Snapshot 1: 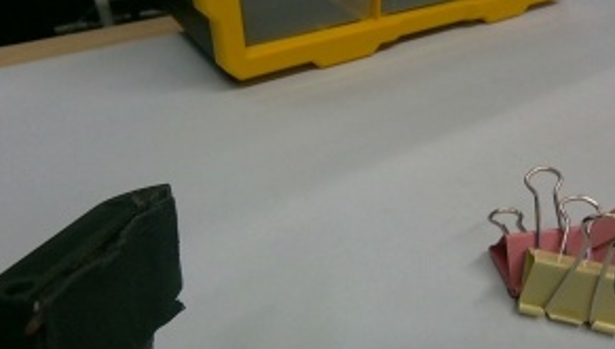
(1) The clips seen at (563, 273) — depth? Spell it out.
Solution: Seven inches.
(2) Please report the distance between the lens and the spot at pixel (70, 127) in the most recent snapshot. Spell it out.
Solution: Twelve inches.
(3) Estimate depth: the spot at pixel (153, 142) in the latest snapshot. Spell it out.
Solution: Eleven inches.
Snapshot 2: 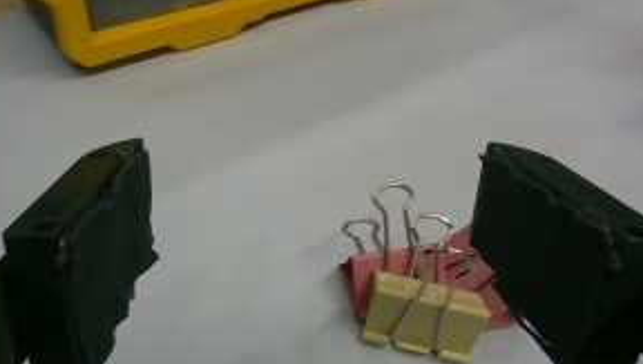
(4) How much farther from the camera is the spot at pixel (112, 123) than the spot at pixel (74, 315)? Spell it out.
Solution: Eight inches.
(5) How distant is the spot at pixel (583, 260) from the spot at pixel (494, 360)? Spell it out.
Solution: Six inches.
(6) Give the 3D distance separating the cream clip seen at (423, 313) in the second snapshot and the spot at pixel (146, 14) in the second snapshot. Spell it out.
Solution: Ten inches.
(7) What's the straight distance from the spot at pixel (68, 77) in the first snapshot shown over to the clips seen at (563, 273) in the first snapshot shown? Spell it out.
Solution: Fourteen inches.
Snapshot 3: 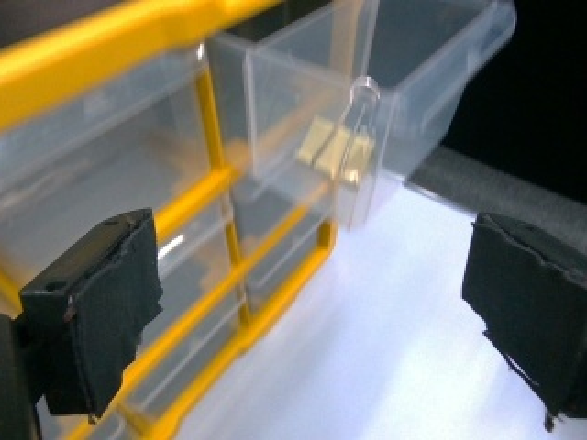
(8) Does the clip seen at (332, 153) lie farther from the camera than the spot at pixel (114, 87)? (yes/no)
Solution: Yes.
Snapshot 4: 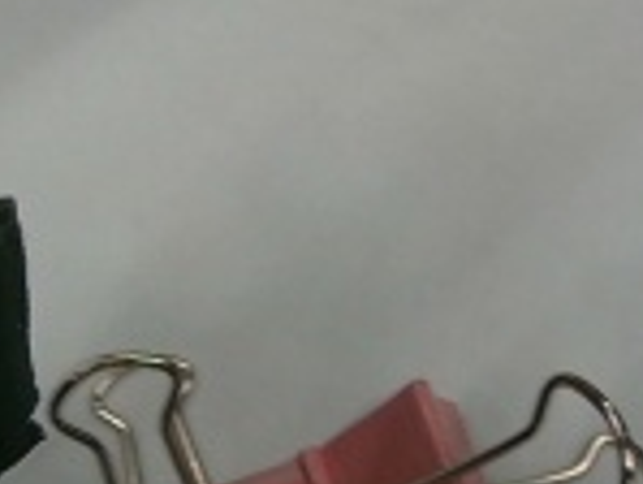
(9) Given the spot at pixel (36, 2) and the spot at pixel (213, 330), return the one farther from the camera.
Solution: The spot at pixel (36, 2).
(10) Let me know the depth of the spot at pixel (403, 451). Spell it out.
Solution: Five inches.
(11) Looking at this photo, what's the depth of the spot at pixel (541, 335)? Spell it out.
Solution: Seven inches.
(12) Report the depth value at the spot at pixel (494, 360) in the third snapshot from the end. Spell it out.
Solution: Eight inches.
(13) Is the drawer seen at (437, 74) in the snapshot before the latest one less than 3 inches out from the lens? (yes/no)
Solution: No.
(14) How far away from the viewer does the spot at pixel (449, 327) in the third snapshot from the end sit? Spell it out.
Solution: Eight inches.
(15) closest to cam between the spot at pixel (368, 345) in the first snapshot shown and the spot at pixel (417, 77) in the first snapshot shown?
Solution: The spot at pixel (368, 345) in the first snapshot shown.
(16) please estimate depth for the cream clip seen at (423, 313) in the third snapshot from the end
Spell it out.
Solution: Eight inches.
